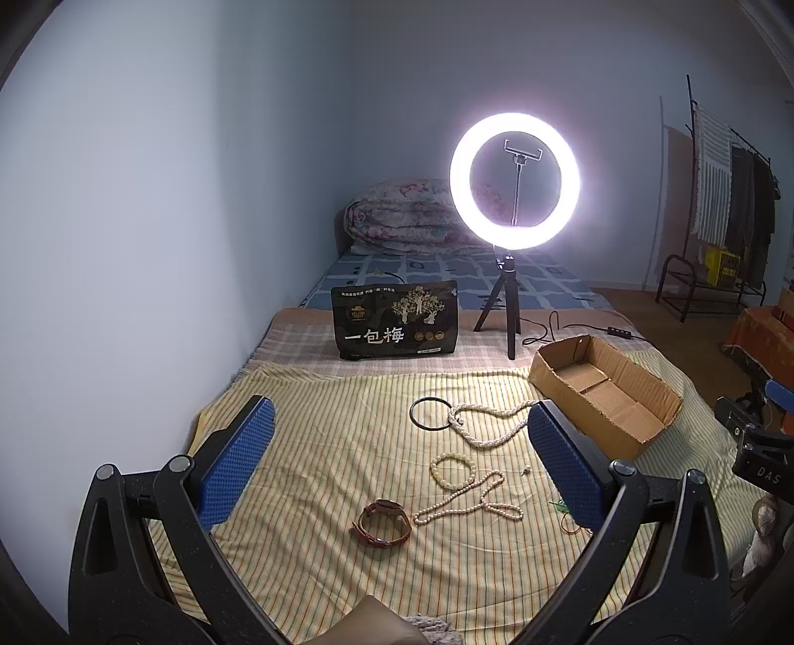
(1) The black snack bag at x=390, y=319 is the goal; which way does the yellow striped cloth at x=346, y=446 move relative to the camera: farther or closer?
Solution: farther
(2) To end up at the yellow striped cloth at x=346, y=446, should the tripod at x=505, y=265 be nudged left or right?
Solution: left
(3) Which way across the photo must the brown leather watch at x=384, y=507 be dragged so that it reaches the tripod at x=505, y=265? Answer right or left.
Solution: right
(4) Would the robot find the black snack bag at x=390, y=319 too wide for its fingers, which open to 8.4 centimeters? Write 1 for yes and 0 for no.
Solution: 1
(5) The black snack bag at x=390, y=319 is the goal: which vertical direction on screen gets the yellow striped cloth at x=346, y=446 there?
Solution: up
(6) When the brown leather watch at x=384, y=507 is moved to the black snack bag at x=390, y=319, is the motion up or down in the image?
Solution: up
(7) Judging by the image, which way, down or up, should the yellow striped cloth at x=346, y=446 go to reach the tripod at x=505, y=265?
Solution: up
